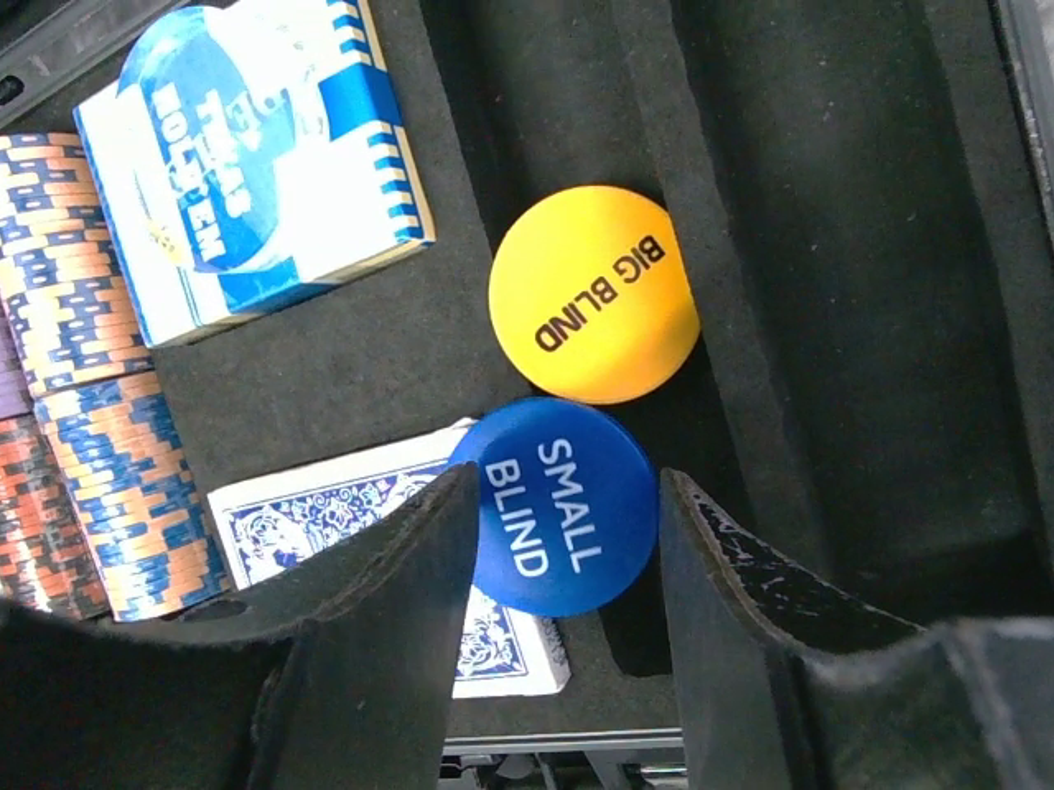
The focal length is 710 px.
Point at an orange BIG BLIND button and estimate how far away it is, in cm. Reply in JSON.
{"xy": [592, 308], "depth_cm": 15.5}
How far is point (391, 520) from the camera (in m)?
0.109
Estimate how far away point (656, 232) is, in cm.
15.5
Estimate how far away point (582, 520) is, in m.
0.149
